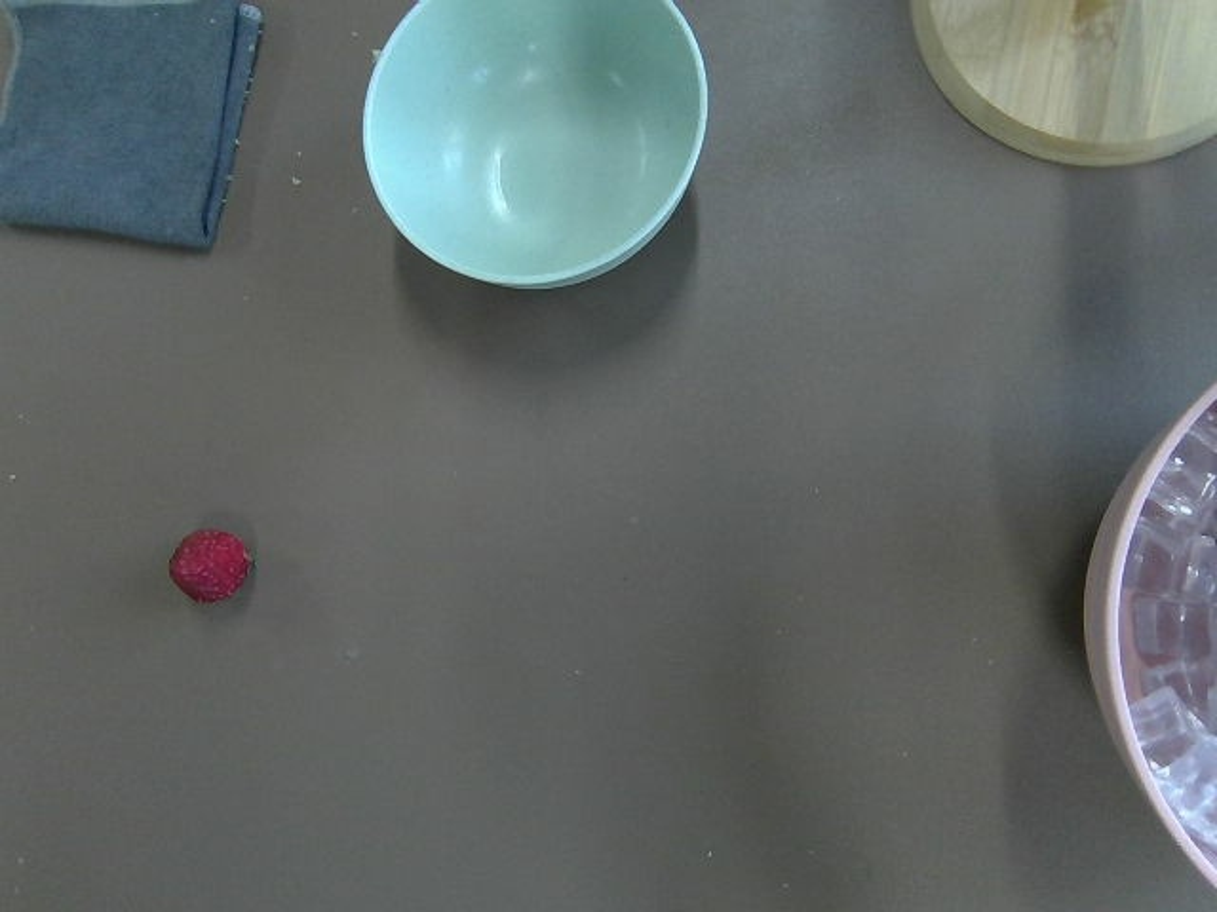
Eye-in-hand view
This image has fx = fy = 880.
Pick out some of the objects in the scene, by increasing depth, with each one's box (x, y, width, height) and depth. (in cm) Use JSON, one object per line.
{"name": "pink bowl", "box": [1084, 384, 133, 503], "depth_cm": 24.6}
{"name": "clear ice cube", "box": [1130, 686, 76, 82], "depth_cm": 28.4}
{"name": "clear ice cube", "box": [1122, 515, 70, 78], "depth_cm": 30.8}
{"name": "clear ice cube", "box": [1131, 595, 86, 66], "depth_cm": 31.4}
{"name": "round wooden board", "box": [911, 0, 306, 165], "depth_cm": 35.0}
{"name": "red raspberry", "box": [169, 530, 84, 72], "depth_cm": 36.8}
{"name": "light blue bowl", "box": [363, 0, 344, 287], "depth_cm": 38.4}
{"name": "dark blue cloth", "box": [0, 0, 262, 249], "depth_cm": 41.7}

